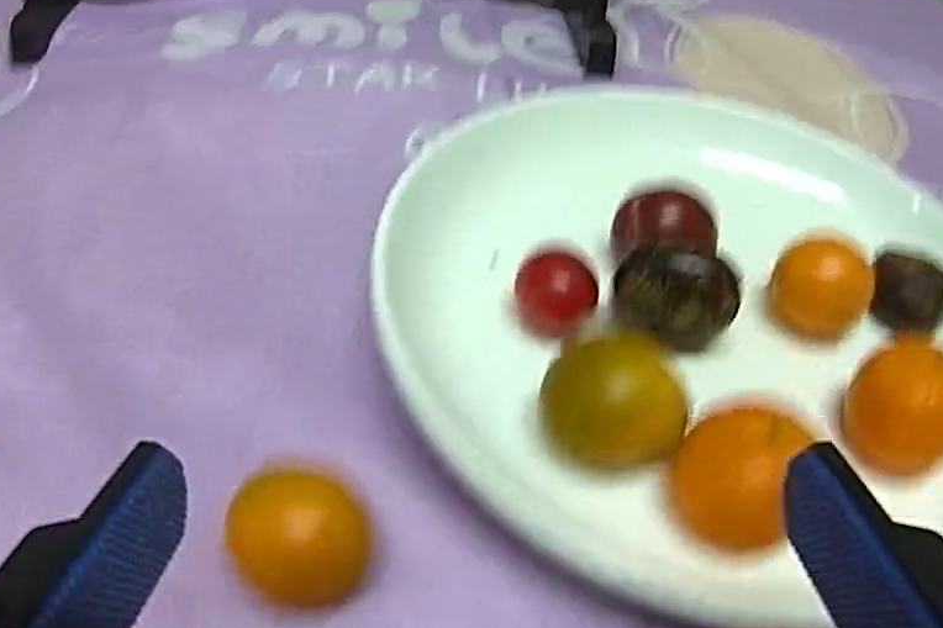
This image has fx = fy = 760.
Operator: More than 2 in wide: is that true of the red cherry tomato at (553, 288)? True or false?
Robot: False.
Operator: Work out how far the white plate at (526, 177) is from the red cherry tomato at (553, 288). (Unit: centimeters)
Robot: About 7.7 cm.
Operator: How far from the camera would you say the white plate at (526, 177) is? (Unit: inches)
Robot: About 12.1 in from the camera.
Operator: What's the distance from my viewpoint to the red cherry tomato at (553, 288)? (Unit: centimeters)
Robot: About 24.3 cm.
